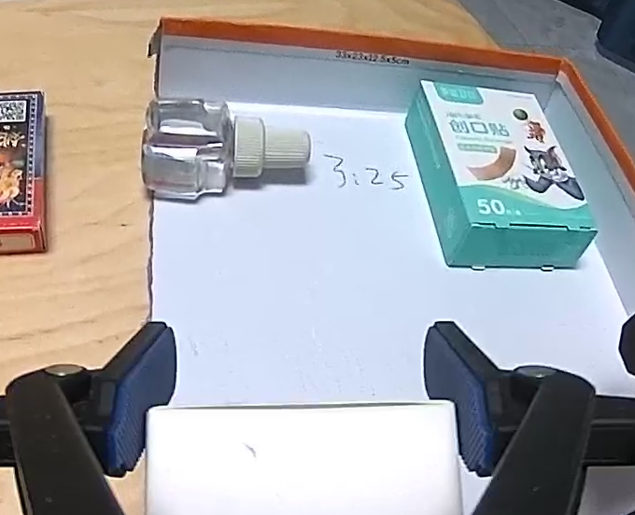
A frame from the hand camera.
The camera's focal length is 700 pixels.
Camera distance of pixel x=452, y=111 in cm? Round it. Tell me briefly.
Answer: Looks like 34cm.
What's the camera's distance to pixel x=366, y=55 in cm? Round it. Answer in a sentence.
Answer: It's about 35cm away.
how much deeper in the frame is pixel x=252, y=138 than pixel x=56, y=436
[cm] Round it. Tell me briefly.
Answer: Roughly 22cm.
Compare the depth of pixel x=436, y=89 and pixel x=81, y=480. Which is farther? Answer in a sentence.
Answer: Pixel x=436, y=89 is deeper.
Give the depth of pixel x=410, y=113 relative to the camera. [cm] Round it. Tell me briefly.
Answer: Looks like 36cm.
